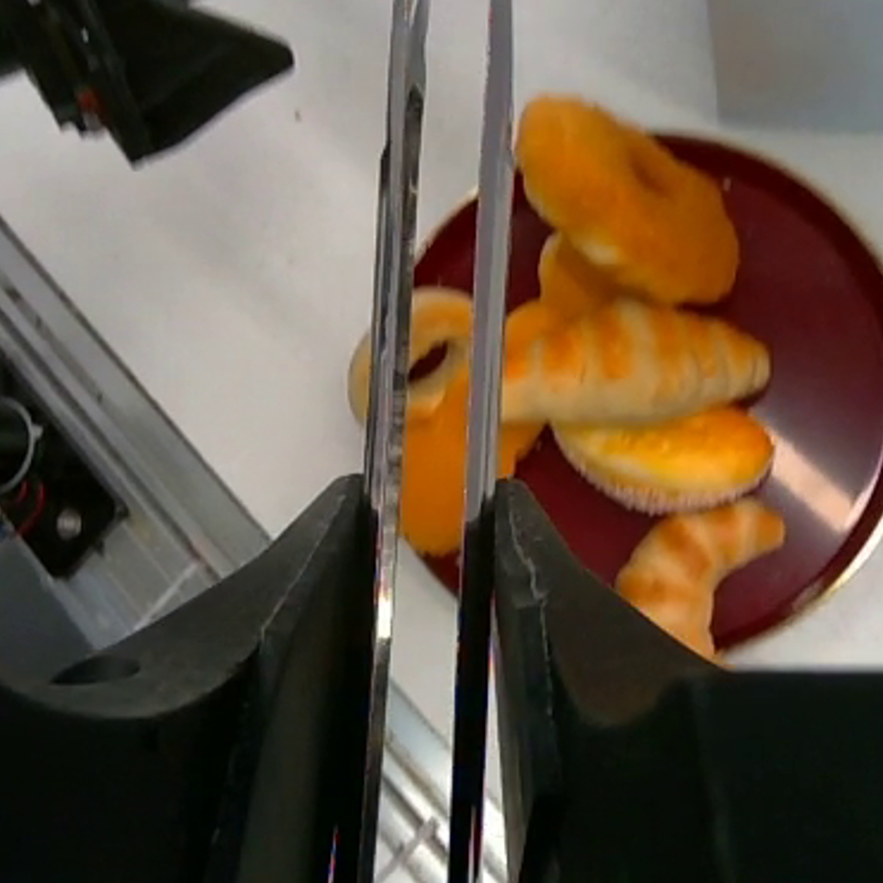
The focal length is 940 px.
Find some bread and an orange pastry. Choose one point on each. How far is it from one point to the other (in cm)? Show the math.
Bread: pixel (636, 365), depth ≈ 44.9 cm
Orange pastry: pixel (703, 460), depth ≈ 46.6 cm
Gap in the image plane ≈ 5.9 cm
Depth gap = 46.6 − 44.9 = 1.7 cm
Distance = √(gap in the image plane² + depth gap²) = √(5.9² + 1.7²) = 6.1 cm
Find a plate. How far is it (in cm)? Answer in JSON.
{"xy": [815, 293], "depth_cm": 52.0}
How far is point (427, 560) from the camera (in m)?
0.535
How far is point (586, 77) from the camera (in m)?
0.588
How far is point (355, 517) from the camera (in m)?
0.128
